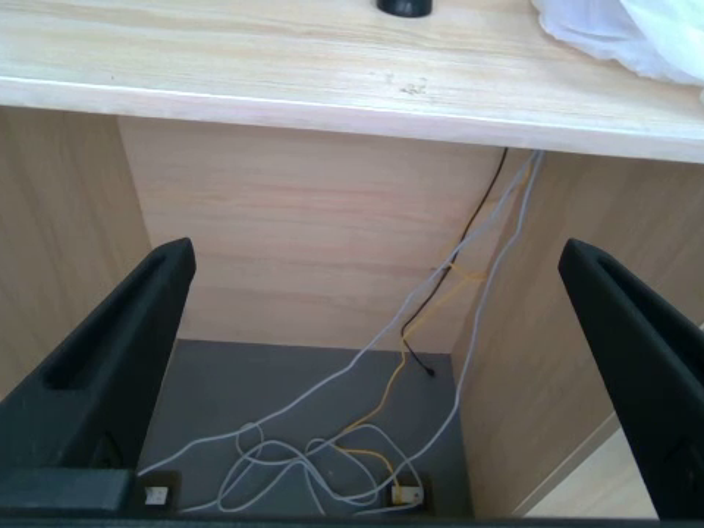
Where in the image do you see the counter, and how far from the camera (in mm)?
(x=244, y=66), 314 mm
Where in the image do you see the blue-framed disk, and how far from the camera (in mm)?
The camera can't see the blue-framed disk from here.
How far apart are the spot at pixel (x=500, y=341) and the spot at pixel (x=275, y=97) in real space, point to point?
Roughly 821 mm.
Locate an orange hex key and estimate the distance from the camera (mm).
I can't find the orange hex key in this picture.
